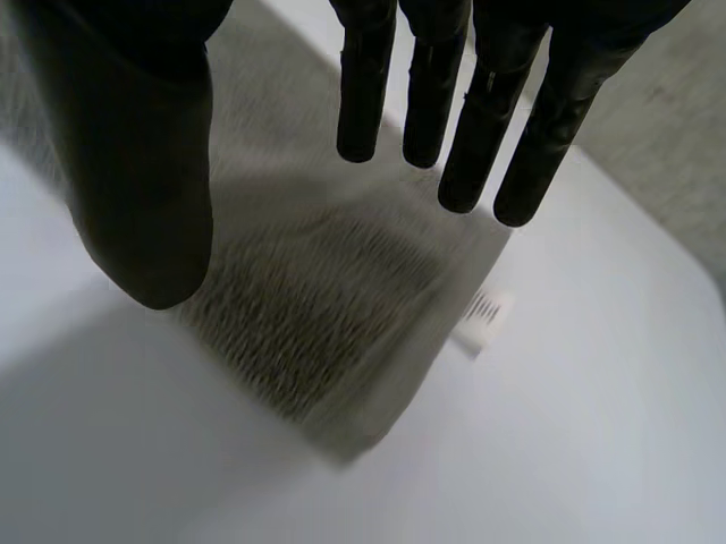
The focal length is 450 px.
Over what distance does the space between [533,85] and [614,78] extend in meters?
0.097

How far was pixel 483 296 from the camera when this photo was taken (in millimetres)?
322

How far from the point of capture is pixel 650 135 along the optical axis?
0.570 meters

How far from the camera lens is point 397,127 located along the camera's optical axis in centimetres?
39.5

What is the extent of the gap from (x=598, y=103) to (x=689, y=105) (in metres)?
0.099

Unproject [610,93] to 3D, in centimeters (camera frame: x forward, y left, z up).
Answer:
(57.2, -32.6, 22.6)

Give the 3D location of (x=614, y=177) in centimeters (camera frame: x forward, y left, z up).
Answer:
(61.0, -35.1, 12.5)

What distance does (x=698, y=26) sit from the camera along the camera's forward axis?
50.6cm

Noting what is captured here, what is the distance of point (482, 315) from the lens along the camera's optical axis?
0.312m

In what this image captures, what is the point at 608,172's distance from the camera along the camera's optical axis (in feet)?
2.004

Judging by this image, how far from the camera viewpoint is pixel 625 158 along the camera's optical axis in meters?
0.594

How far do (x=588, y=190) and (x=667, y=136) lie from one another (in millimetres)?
136

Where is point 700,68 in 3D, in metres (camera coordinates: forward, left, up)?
(0.519, -0.401, 0.235)

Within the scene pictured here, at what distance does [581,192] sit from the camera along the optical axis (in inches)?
20.77

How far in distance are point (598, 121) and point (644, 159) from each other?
0.078 meters

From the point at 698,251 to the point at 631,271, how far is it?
0.701ft

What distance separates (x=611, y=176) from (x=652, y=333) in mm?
283

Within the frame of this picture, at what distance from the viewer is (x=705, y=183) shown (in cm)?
56.2
